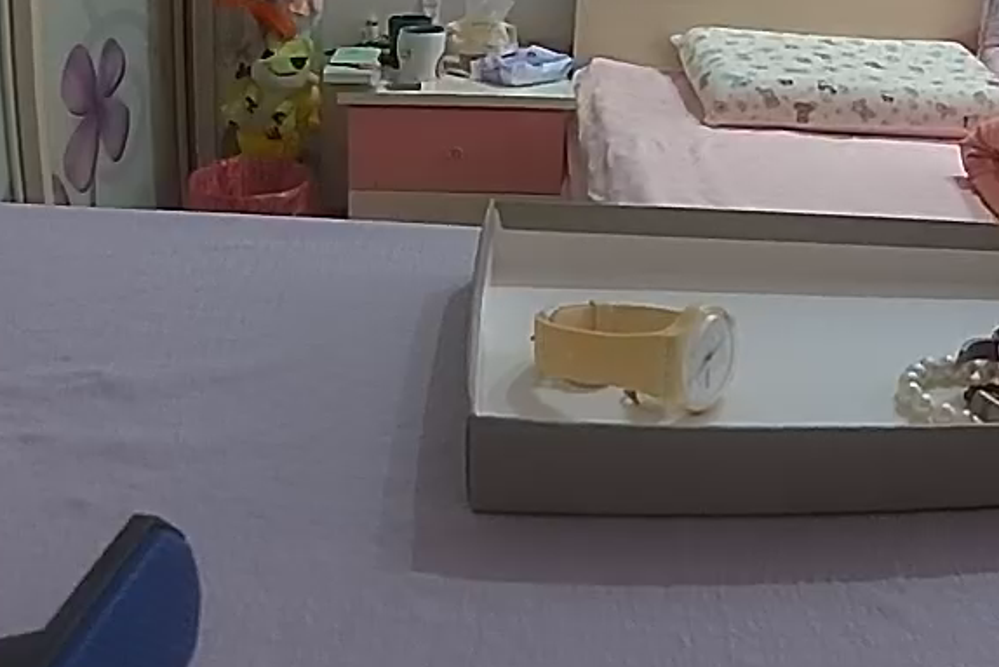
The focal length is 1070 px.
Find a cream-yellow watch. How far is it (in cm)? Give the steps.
Location: (634, 350)
Edges: (532, 352), (732, 362)
Size in pixels = √((732 − 532)² + (362 − 352)²) = 200 px
Real size ≈ 7.4 cm
Depth = focal length × real size / size in pixels = 1070 × 7.4 / 200 = 39.6 cm
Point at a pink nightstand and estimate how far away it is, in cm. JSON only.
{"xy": [455, 138], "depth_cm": 205.0}
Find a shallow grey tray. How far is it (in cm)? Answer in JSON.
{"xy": [888, 464], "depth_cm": 33.1}
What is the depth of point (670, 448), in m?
0.32
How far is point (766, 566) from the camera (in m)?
0.31
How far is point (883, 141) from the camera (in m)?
1.93
